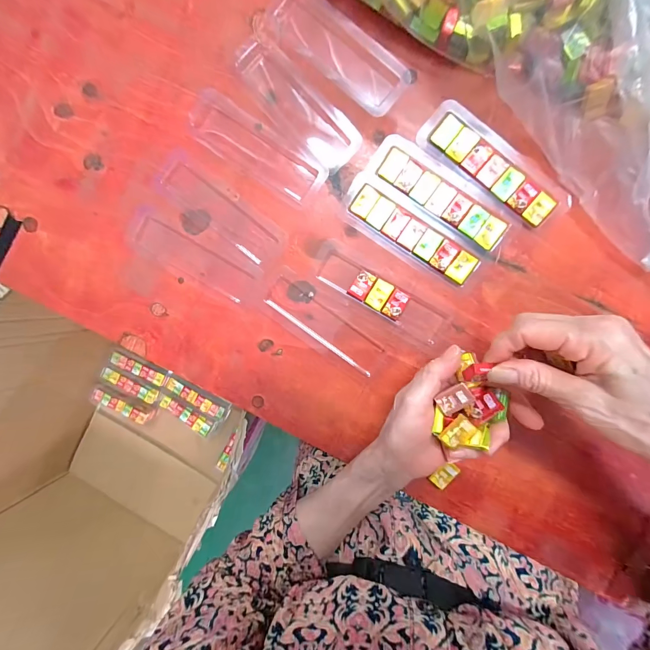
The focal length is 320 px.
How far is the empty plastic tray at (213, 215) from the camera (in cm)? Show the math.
Edges: (161, 173), (274, 259)
True span ≈ 13.4 cm
Apparent span = √((274 - 161)² + (259 - 173)²) = 142 px
Distance from the camera = focal length · true span / apparent span = 320 · 13.4 / 142 = 30.2 cm
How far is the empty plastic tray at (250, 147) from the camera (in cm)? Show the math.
Edges: (194, 106), (317, 191)
True span ≈ 14.0 cm
Apparent span = √((317 - 194)² + (191 - 106)²) = 150 px
Distance from the camera = focal length · true span / apparent span = 320 · 14.0 / 150 = 29.9 cm
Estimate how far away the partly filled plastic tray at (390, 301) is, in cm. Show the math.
Edges: (316, 256), (441, 334)
True span ≈ 13.4 cm
Apparent span = √((441 - 316)² + (334 - 256)²) = 147 px
Distance from the camera = focal length · true span / apparent span = 320 · 13.4 / 147 = 29.2 cm
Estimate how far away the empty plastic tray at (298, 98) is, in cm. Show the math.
Edges: (237, 51), (352, 158)
True span ≈ 14.3 cm
Apparent span = √((352 - 237)² + (158 - 51)²) = 157 px
Distance from the camera = focal length · true span / apparent span = 320 · 14.3 / 157 = 29.1 cm
